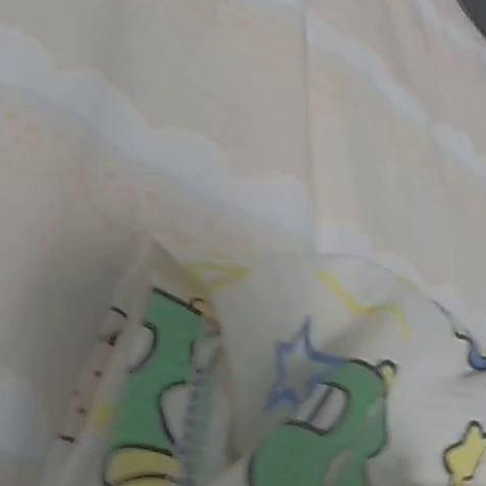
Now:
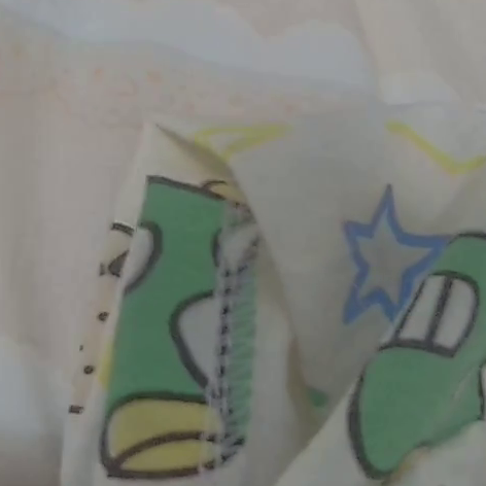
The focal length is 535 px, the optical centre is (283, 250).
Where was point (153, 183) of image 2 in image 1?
[154, 293]
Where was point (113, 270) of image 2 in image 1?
[110, 341]
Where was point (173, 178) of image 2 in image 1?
[169, 292]
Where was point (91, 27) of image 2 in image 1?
[110, 137]
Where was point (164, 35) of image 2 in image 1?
[163, 155]
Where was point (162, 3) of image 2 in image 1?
[166, 127]
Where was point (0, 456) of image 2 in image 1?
out of view
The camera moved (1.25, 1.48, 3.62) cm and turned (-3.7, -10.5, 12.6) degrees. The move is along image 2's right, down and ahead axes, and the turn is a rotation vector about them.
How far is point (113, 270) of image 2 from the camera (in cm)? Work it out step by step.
Match in image 1: (110, 341)
Lens distortion: too large to triangulate
Depth ~ 8.5 cm
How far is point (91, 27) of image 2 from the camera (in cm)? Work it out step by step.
Match in image 1: (110, 137)
Lens distortion: too large to triangulate
Depth ~ 9.8 cm
